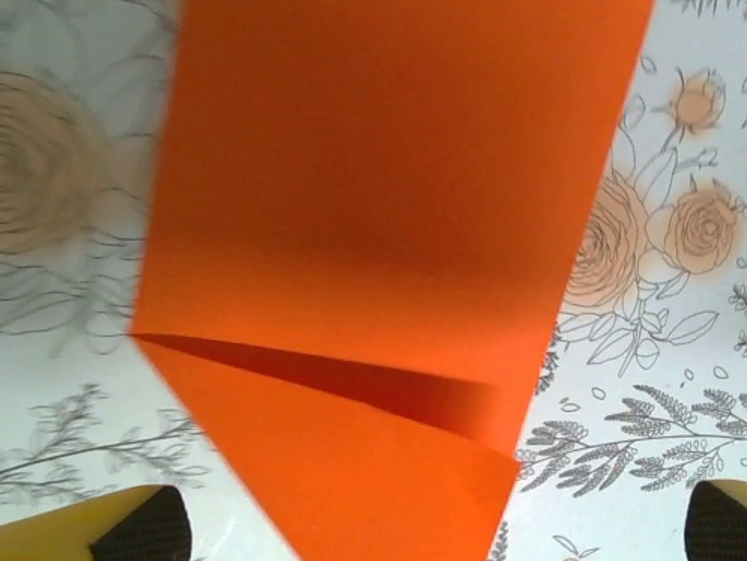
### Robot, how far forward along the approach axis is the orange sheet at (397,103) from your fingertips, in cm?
6.8 cm.

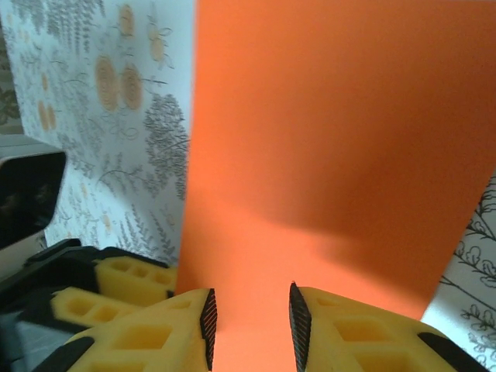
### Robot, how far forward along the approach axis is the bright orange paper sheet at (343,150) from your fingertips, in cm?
2.6 cm.

